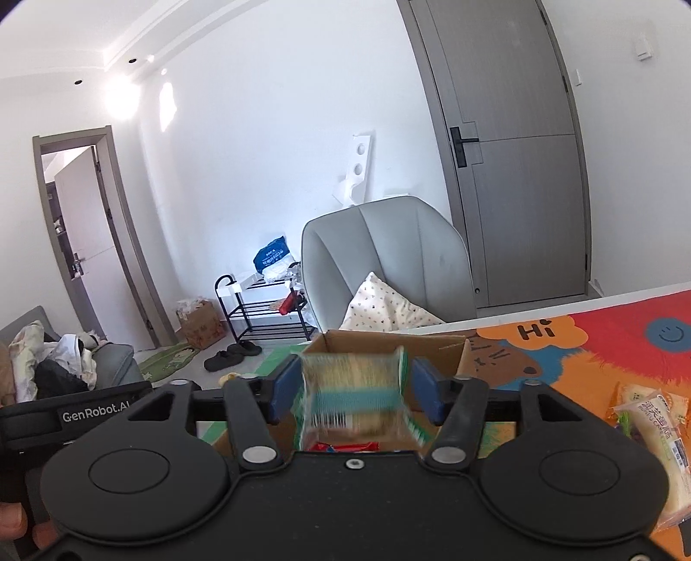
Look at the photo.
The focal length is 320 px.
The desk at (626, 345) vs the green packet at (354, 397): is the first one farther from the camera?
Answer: yes
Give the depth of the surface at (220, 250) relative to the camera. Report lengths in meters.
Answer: The surface at (220, 250) sits about 2.232 m away.
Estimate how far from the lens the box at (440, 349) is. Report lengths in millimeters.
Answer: Depth: 277 mm.
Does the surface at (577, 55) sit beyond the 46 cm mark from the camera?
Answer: yes
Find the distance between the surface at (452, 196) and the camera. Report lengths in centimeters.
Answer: It's 169.9 cm away.
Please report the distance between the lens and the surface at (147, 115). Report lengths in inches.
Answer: Estimated at 76.2 in.
